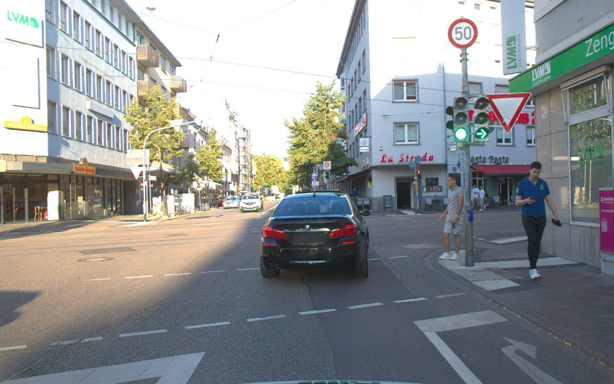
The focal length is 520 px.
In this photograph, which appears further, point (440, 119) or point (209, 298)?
point (440, 119)

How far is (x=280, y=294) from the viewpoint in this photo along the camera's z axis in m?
7.62

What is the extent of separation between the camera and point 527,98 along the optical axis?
38.7 ft

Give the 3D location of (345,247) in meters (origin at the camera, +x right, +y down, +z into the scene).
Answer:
(0.52, 0.87, 8.03)

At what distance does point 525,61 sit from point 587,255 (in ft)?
14.2

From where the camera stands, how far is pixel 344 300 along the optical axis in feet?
23.4

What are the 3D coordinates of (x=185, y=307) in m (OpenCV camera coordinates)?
(-1.71, 1.53, 6.98)

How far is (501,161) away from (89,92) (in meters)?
31.4

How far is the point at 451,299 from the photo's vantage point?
7.05m

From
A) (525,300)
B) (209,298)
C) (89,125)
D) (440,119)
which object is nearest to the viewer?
(525,300)

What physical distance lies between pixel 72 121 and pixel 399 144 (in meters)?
22.7

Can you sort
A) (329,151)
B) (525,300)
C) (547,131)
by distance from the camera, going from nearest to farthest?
(525,300) < (547,131) < (329,151)

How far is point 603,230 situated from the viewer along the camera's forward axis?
849 centimetres

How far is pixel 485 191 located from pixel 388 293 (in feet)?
106

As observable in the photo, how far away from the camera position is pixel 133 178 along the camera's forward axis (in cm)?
3947

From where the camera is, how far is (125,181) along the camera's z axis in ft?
147

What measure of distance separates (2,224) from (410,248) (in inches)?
953

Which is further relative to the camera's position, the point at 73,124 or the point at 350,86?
the point at 350,86

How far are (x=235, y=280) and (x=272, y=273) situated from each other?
71 centimetres

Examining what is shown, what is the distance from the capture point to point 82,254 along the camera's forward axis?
13.0 meters

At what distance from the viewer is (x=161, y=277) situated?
372 inches

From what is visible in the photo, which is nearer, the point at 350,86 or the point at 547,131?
the point at 547,131

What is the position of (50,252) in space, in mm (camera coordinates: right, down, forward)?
(-6959, 1603, 13737)
